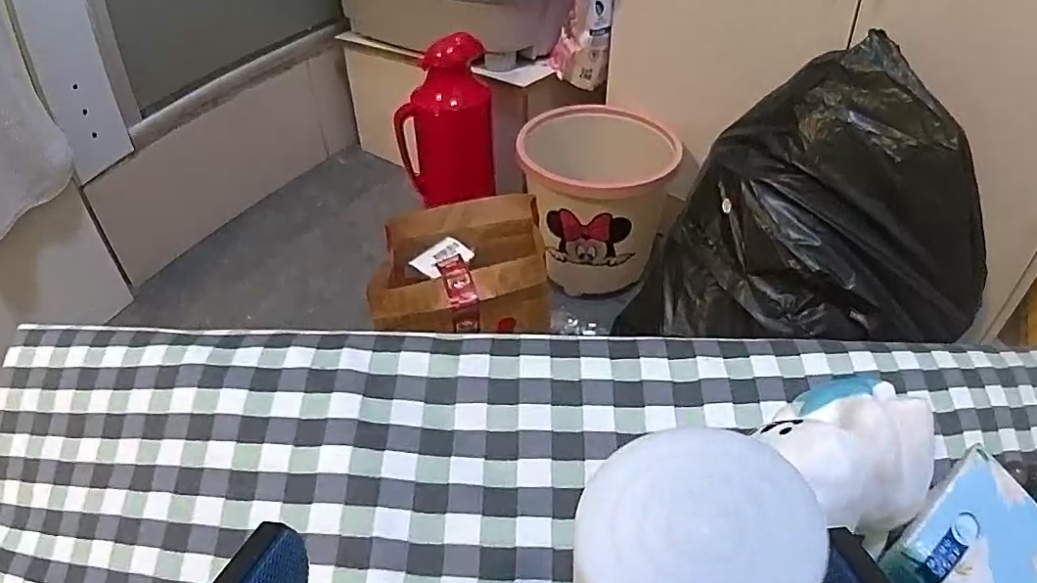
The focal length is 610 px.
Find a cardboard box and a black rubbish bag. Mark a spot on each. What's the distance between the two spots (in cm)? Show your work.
Cardboard box: at (503, 291), depth ≈ 62.1 cm
Black rubbish bag: at (834, 219), depth ≈ 61.0 cm
Difference in the image plane ≈ 37.4 cm
Depth difference = 62.1 - 61.0 = 1.1 cm
Total distance = √(difference in the image plane² + depth difference²) = √(37.4² + 1.1²) = 37.4 cm
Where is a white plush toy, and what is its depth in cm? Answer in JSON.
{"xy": [861, 440], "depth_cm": 13.7}
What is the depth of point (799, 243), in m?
0.63
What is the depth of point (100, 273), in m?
0.85
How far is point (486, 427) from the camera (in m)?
0.19
